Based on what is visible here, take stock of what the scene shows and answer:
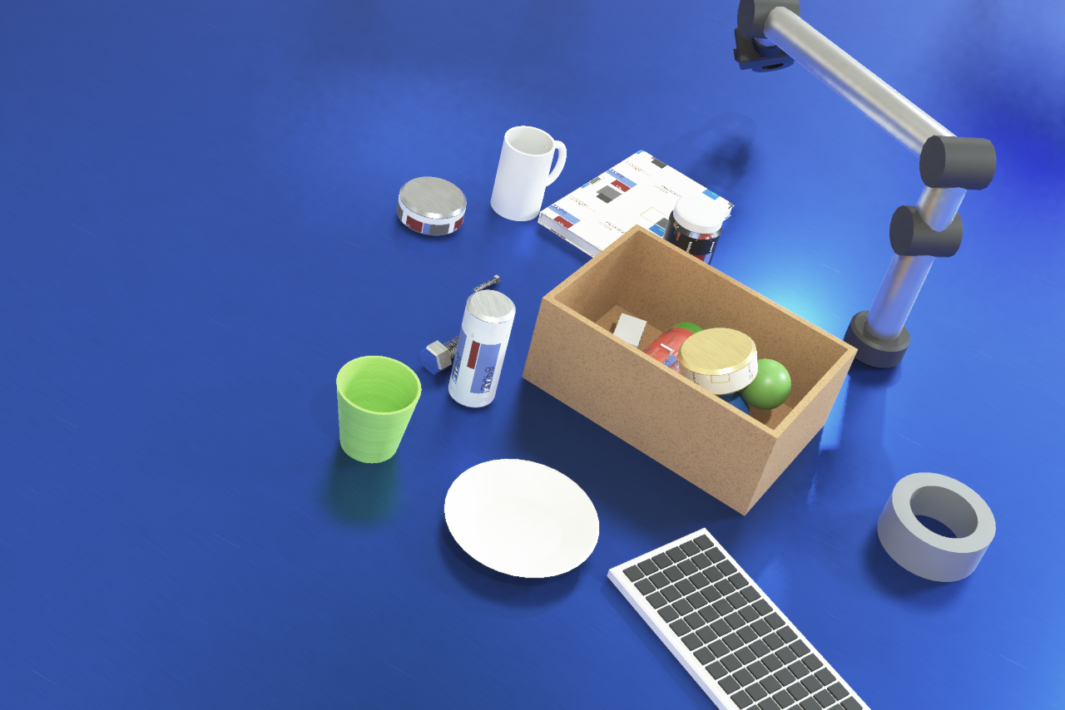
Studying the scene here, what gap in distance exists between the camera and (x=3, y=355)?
1.64m

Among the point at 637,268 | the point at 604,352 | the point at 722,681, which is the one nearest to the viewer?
the point at 722,681

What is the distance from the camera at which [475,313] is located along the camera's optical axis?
5.373 feet

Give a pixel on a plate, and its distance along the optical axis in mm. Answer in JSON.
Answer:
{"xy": [522, 518], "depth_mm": 1608}

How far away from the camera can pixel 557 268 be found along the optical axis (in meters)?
1.94

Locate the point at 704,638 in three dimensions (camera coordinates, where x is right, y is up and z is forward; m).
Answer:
(0.168, -0.278, 1.518)

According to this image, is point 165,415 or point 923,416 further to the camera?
point 923,416

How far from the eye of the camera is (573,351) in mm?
1709

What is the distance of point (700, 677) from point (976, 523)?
0.39m

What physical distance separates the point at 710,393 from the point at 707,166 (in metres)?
0.63

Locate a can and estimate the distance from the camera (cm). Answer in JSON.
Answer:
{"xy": [431, 206], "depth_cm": 192.5}

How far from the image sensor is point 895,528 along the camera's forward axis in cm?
166.0

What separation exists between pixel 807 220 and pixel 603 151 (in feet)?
0.97

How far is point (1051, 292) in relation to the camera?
211.1 cm

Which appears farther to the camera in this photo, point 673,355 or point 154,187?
point 154,187

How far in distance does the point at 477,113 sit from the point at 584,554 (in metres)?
0.82

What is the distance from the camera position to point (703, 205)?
6.169 feet

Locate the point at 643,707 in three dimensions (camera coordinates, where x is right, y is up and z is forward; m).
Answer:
(0.105, -0.333, 1.465)

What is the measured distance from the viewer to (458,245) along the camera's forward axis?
1935mm
